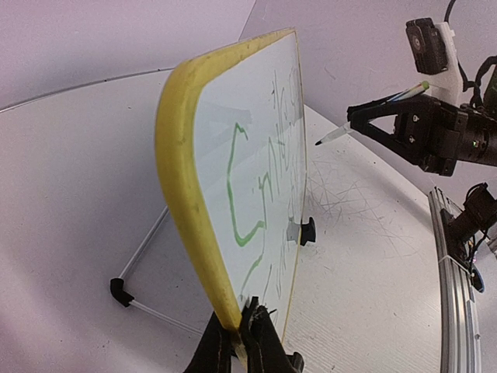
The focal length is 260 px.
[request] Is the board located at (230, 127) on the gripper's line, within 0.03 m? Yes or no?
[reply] no
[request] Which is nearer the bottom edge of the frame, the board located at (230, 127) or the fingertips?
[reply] the fingertips
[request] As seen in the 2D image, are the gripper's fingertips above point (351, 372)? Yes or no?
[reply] yes
